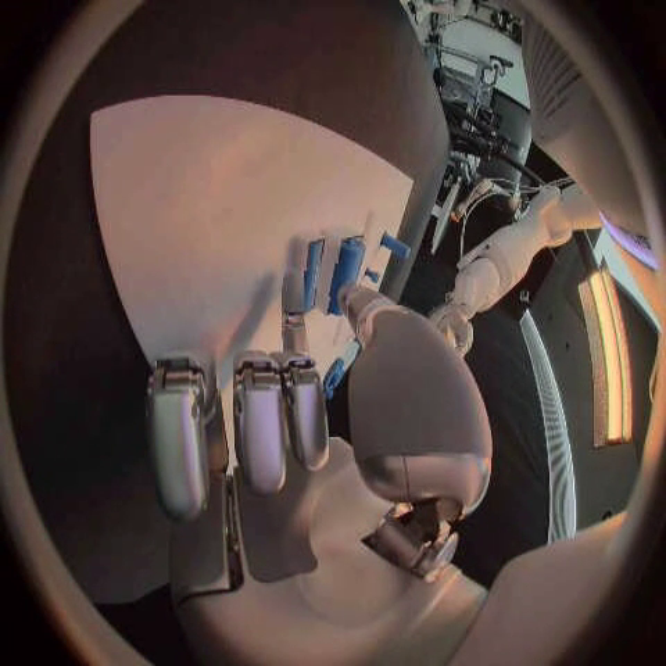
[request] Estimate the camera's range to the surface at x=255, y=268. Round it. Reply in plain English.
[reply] The camera is separated from the surface at x=255, y=268 by 0.11 meters.
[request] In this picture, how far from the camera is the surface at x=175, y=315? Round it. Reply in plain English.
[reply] Measured from the camera, the surface at x=175, y=315 is 0.08 meters away.
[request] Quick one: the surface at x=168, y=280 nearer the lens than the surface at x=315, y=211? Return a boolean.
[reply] true
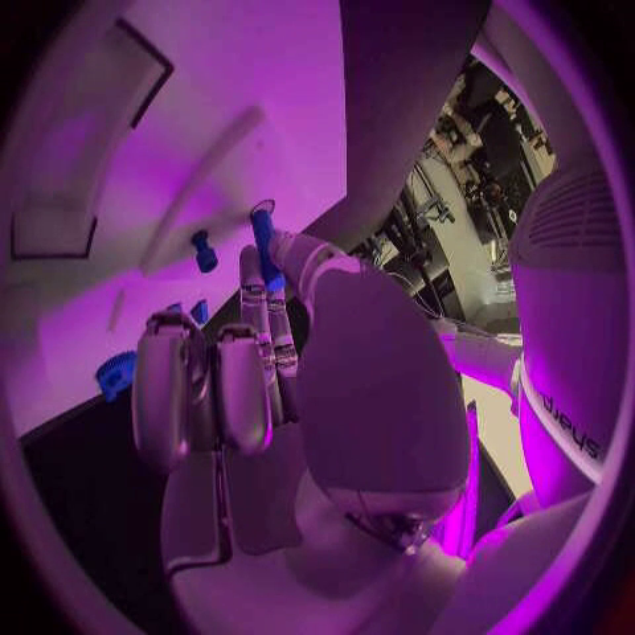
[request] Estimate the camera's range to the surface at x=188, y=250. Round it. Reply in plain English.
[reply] The camera is separated from the surface at x=188, y=250 by 0.10 meters.
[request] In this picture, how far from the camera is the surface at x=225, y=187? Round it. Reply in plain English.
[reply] Measured from the camera, the surface at x=225, y=187 is 0.08 meters away.
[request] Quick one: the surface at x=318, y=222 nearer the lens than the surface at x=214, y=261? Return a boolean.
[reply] false
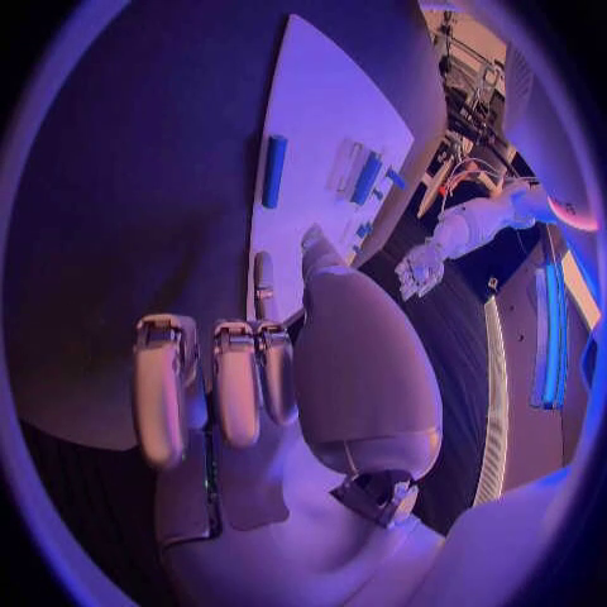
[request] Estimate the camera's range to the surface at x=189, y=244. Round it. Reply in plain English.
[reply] The camera is separated from the surface at x=189, y=244 by 0.12 meters.
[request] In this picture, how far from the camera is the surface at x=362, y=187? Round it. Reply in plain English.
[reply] Measured from the camera, the surface at x=362, y=187 is 0.21 meters away.
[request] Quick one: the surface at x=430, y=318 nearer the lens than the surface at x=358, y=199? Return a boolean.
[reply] false
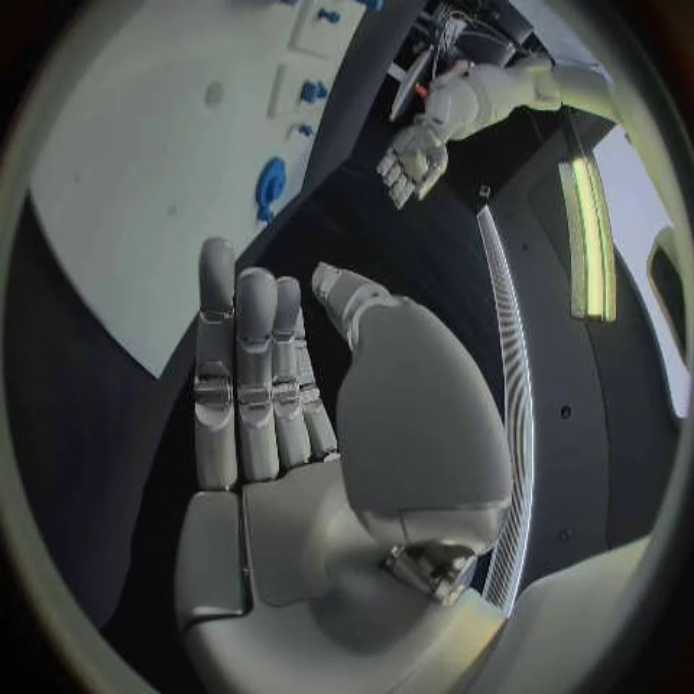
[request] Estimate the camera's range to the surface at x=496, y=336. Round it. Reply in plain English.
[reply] The camera is separated from the surface at x=496, y=336 by 1.50 meters.
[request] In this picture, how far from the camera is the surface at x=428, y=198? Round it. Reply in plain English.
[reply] Measured from the camera, the surface at x=428, y=198 is 1.57 meters away.
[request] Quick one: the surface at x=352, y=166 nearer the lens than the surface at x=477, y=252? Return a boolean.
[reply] true
